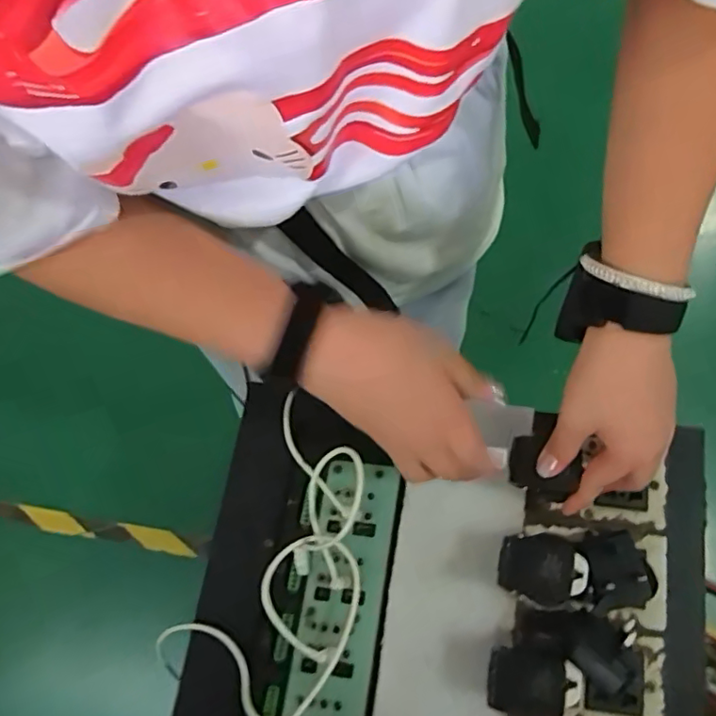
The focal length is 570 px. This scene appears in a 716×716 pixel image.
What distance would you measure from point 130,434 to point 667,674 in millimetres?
1218

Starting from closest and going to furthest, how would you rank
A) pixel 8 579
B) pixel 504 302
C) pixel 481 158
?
pixel 481 158
pixel 504 302
pixel 8 579

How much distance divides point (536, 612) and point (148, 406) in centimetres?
116.3

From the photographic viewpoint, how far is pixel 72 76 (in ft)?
0.678

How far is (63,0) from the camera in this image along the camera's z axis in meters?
0.187

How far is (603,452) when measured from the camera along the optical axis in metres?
0.351

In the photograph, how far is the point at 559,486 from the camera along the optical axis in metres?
0.376

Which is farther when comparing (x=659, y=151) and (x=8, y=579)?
(x=8, y=579)

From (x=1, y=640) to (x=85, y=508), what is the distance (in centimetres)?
49.4

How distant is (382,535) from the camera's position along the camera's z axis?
17.71 inches

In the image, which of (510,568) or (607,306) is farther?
(510,568)

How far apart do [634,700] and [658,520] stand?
0.125m

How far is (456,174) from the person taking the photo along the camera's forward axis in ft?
1.369

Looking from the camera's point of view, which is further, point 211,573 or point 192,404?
point 192,404

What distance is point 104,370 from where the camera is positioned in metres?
1.435

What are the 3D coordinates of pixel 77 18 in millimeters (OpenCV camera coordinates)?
(-83, -104, 192)

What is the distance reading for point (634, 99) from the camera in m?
0.290

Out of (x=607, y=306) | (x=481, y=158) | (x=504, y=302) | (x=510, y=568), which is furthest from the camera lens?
(x=504, y=302)

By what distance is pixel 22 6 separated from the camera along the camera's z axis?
0.604ft

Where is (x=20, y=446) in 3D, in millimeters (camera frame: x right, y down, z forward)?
(-735, 197, 1418)

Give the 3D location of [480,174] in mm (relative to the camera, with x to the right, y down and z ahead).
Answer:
(101, -148, 450)

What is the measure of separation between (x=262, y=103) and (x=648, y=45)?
201mm

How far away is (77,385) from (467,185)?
4.086ft
